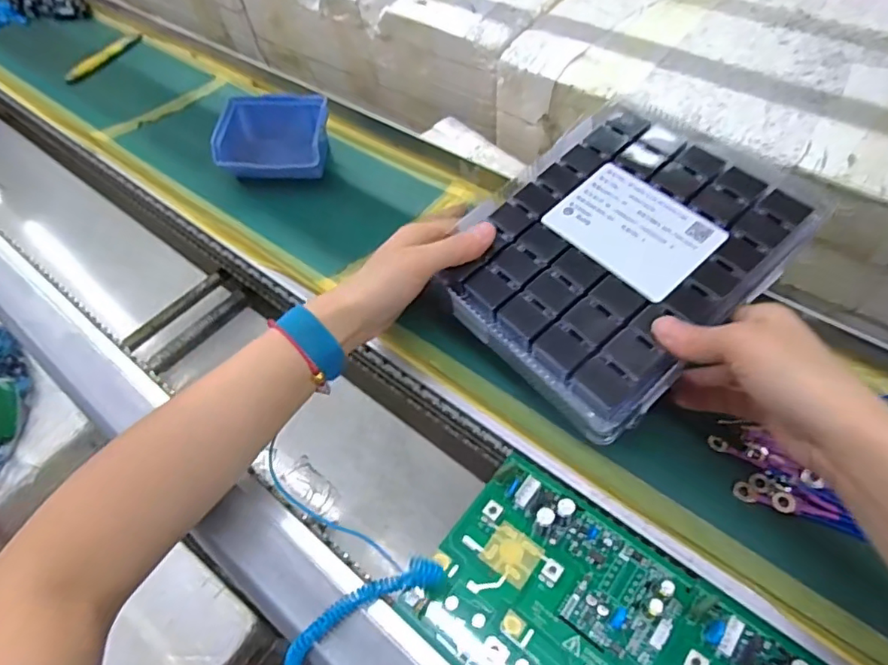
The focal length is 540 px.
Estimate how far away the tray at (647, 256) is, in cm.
37.0
